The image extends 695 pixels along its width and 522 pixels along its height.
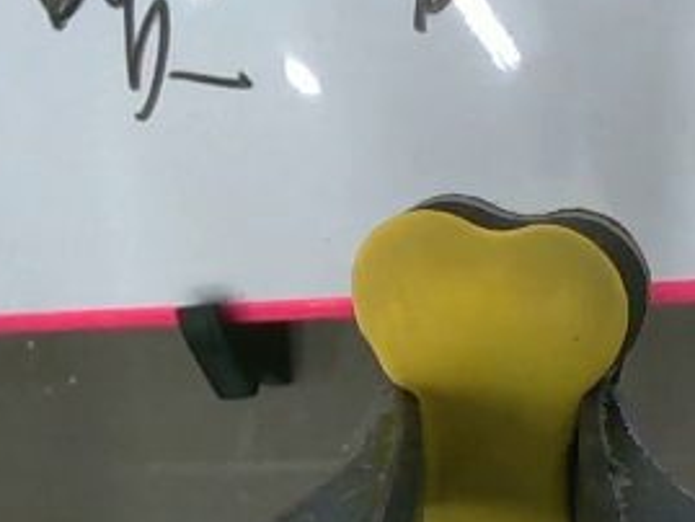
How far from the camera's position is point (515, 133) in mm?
237

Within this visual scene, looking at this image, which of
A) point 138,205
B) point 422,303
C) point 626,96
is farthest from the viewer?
point 138,205

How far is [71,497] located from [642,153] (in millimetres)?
222

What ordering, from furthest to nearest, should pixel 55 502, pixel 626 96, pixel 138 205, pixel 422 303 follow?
pixel 55 502, pixel 138 205, pixel 626 96, pixel 422 303

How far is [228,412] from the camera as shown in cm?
32.5

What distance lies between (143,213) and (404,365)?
0.157 m

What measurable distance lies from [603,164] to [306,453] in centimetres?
13.3

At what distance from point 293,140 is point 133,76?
0.040 meters

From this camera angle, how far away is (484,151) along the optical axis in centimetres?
24.1

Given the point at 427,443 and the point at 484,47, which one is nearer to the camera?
the point at 427,443

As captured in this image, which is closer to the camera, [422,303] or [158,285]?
[422,303]

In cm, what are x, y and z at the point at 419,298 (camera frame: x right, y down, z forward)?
(1.0, 0.5, 13.1)

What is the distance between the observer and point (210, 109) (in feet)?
0.832

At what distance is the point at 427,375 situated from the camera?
5.25 inches

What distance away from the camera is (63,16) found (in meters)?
0.251

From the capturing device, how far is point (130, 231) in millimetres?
282

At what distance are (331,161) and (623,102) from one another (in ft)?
0.237

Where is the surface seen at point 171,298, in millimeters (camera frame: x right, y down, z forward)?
(-47, 10, 293)

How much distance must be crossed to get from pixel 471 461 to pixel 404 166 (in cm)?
12.3

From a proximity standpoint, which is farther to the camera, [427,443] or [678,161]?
[678,161]

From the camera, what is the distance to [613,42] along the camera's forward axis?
22.0 centimetres

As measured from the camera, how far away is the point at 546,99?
0.231 metres

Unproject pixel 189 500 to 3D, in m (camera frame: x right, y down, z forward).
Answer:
(-0.048, 0.075, 0.329)
